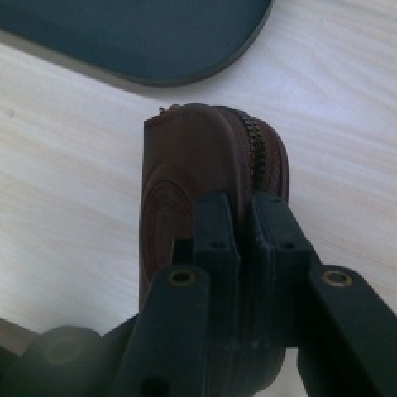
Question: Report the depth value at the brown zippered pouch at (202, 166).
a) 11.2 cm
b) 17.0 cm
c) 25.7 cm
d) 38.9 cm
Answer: a

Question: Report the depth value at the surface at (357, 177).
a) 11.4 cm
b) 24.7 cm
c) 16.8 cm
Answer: b

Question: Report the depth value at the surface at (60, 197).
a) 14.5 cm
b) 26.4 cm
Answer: b

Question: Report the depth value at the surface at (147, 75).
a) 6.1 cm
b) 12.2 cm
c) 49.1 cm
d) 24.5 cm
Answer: d

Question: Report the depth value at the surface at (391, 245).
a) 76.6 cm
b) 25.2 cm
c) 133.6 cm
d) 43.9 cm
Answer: b

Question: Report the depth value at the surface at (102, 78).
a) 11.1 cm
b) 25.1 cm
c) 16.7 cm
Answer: b

